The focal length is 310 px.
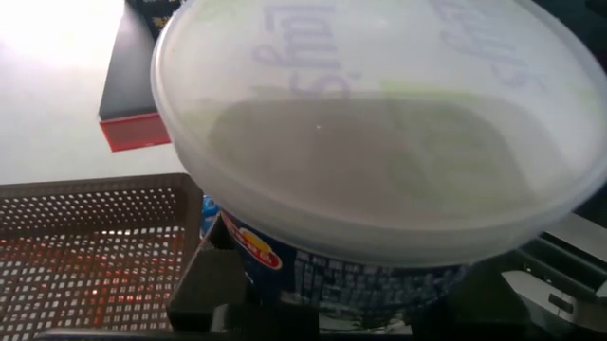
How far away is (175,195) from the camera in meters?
0.364

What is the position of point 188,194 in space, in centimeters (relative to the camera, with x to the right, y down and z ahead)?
(-13.3, 2.2, 36.3)

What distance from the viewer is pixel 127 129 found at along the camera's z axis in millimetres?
343

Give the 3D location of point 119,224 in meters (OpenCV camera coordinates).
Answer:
(-0.221, 0.058, 0.375)

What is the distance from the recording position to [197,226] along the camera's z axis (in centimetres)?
33.8

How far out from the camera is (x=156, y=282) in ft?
1.216

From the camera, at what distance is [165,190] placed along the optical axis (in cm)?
36.1

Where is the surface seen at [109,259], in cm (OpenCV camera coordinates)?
(-23.4, 10.1, 37.6)

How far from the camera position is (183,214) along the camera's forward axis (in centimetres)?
37.8

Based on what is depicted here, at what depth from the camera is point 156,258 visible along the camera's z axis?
379 millimetres

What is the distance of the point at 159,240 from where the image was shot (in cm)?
38.4

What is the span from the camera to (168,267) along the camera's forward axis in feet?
1.240
